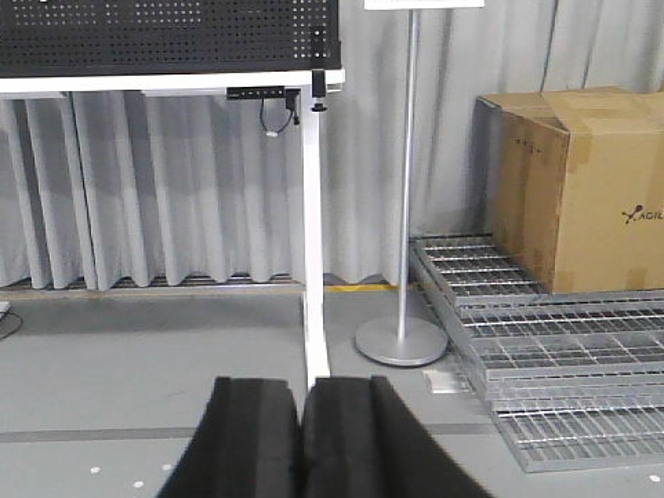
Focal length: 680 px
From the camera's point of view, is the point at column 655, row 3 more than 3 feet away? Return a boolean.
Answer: true
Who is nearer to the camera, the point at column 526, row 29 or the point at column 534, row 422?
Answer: the point at column 534, row 422
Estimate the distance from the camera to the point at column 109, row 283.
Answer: 7.9 feet
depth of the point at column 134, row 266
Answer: 7.9 feet
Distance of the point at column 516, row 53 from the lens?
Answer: 7.8 feet
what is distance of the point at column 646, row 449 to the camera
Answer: 5.2 feet
